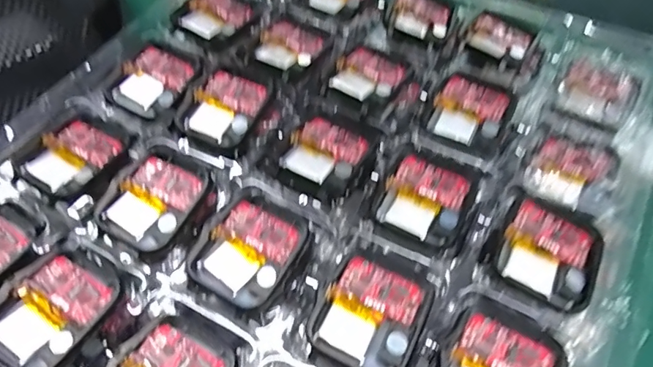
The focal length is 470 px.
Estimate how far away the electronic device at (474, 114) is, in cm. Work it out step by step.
Endpoints: (431, 99), (505, 128)
Actual span ≈ 3.8 cm
Apparent span = sqrt((505 - 431)^2 + (128 - 99)^2) = 79 px
Distance = focal length * actual span / apparent span = 470 * 3.8 / 79 = 22.6 cm
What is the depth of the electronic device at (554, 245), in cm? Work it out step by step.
Endpoints: (493, 233), (594, 285)
Actual span ≈ 4.4 cm
Apparent span = sqrt((594 - 493)^2 + (285 - 233)^2) = 114 px
Distance = focal length * actual span / apparent span = 470 * 4.4 / 114 = 18.1 cm
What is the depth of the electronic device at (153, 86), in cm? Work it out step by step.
Endpoints: (170, 49), (137, 115)
Actual span ≈ 3.7 cm
Apparent span = sqrt((170 - 137)^2 + (115 - 49)^2) = 74 px
Distance = focal length * actual span / apparent span = 470 * 3.7 / 74 = 23.5 cm
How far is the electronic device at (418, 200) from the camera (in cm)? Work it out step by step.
Endpoints: (375, 186), (467, 219)
Actual span ≈ 4.1 cm
Apparent span = sqrt((467 - 375)^2 + (219 - 186)^2) = 98 px
Distance = focal length * actual span / apparent span = 470 * 4.1 / 98 = 19.7 cm
